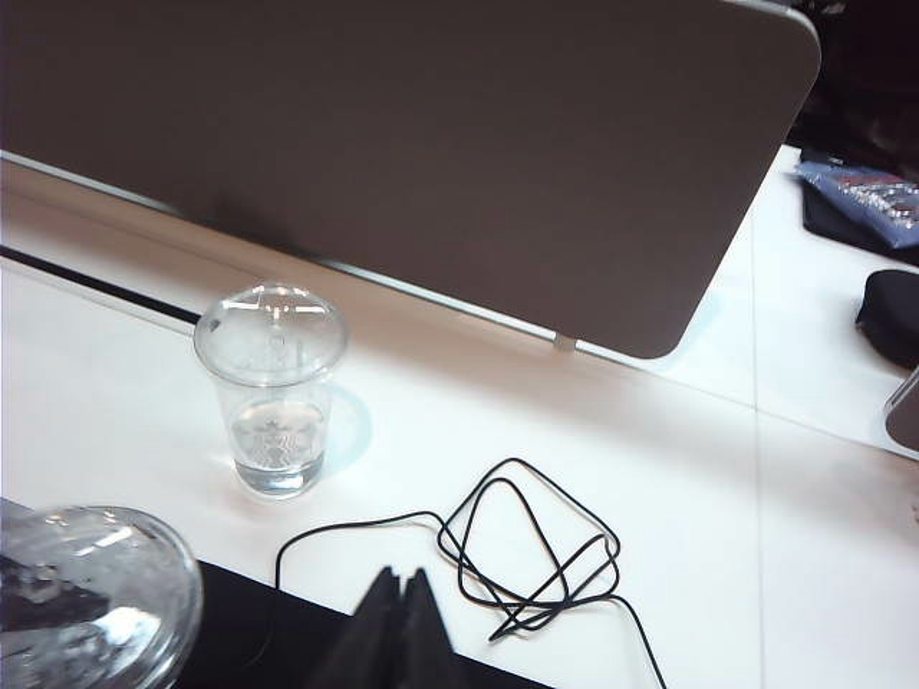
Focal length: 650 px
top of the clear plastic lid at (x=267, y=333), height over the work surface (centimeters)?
About 15.1 cm
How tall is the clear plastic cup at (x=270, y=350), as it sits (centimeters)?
About 15.1 cm
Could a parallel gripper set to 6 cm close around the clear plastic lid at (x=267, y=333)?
No
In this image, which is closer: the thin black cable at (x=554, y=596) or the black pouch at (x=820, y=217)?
The thin black cable
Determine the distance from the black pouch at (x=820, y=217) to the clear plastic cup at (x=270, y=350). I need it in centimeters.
About 87.2 cm
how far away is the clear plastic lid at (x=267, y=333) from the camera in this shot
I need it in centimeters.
About 42.1 cm
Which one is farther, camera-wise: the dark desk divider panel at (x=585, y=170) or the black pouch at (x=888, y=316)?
The black pouch
